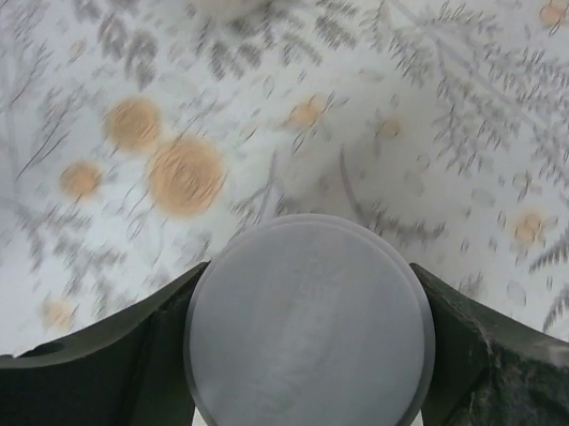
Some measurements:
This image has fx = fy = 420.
nearest to cam (pixel (223, 316)|pixel (220, 82))	Pixel (223, 316).
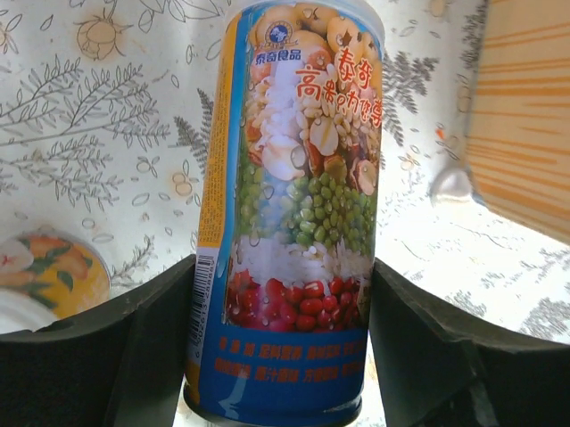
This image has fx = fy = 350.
nearest to cam (pixel (391, 255)|pixel (27, 373))	Pixel (27, 373).
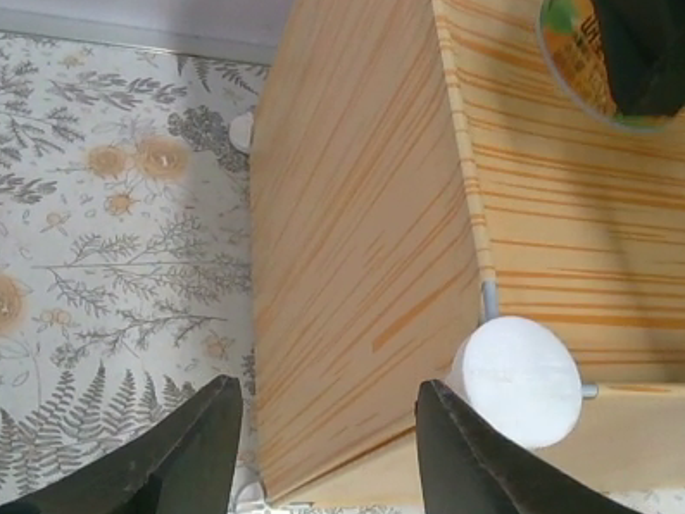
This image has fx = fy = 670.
nearest to cam (pixel (485, 397)|pixel (627, 135))	Pixel (485, 397).
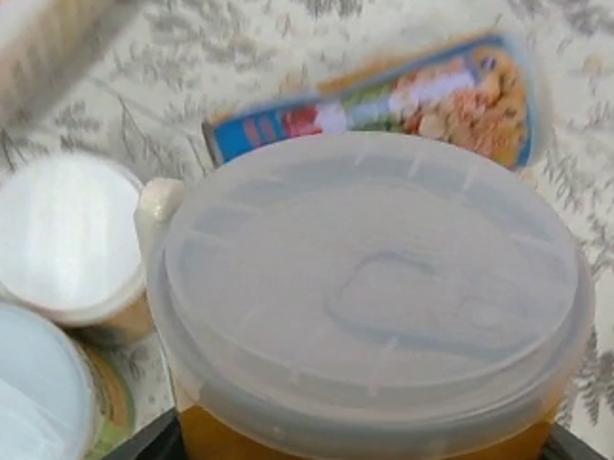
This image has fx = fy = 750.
nearest to cam (pixel (514, 430)|pixel (601, 200))	Pixel (514, 430).
